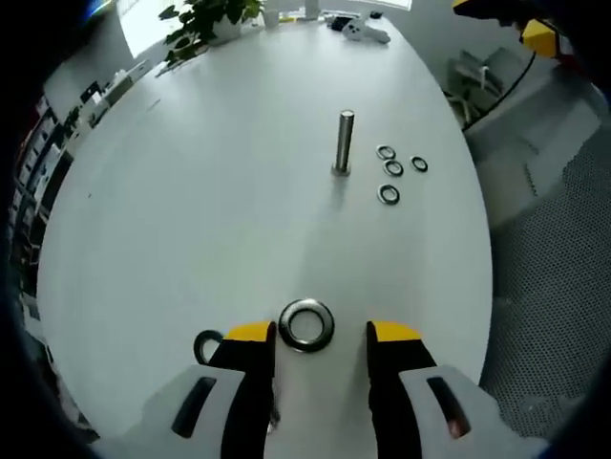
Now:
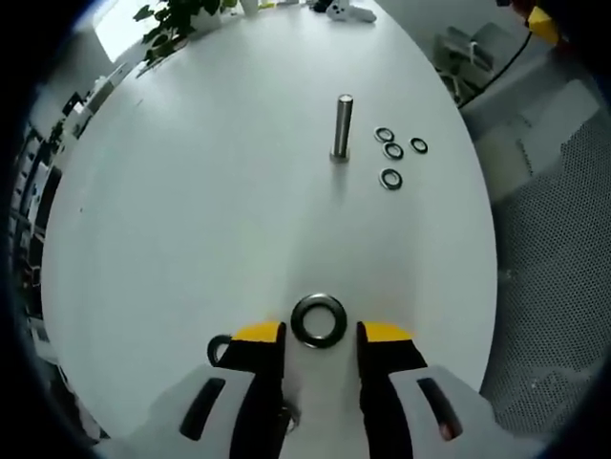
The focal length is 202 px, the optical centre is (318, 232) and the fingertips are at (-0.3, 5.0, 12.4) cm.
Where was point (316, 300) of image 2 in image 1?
[304, 305]
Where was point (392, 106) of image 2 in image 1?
[396, 125]
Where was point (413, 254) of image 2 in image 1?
[407, 269]
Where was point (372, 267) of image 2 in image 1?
[365, 277]
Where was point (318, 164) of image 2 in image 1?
[320, 177]
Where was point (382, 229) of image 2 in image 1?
[377, 242]
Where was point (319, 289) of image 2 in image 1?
[310, 294]
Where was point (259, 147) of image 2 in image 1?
[265, 156]
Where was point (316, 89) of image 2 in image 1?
[326, 105]
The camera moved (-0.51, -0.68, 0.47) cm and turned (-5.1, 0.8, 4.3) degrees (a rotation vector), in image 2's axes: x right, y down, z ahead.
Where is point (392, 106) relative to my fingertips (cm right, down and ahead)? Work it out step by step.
In image 1: (396, 125)
Lens distortion: too large to triangulate
Estimated depth ≈ 18.4 cm
Right of the camera ≈ 8.3 cm
Down from the camera ≈ -14.1 cm
From the fingertips = (right, down, depth) - fingertips = (8.3, -14.1, 18.4) - (-0.3, 5.0, 12.4) = (8.6, -19.1, 6.0) cm
Is that point where the fingertips would close? no
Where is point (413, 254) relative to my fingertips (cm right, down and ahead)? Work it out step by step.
In image 1: (407, 269)
Lens distortion: small
With the camera's turn undone = (407, 269) rotated by (5.1, -0.8, -4.3) degrees = (405, 244)
Disparity in y = 244 - 254 = -10 px
Pixels from centre = 244 - 232 = 12 px
Depth = (focal length · move down - pixels from centre · move ahead) / disparity = (202 · (-0.68) - 12 · 0.47) / (-10) = (-137.36 - 5.64) / (-10) = -143 / (-10) = 14.3 cm
Right of the camera ≈ 7.3 cm
Down from the camera ≈ 1.7 cm
From the fingertips = (right, down, depth) - fingertips = (7.3, 1.7, 14.3) - (-0.3, 5.0, 12.4) = (7.6, -3.3, 1.9) cm
Is that point where the fingertips would close? no
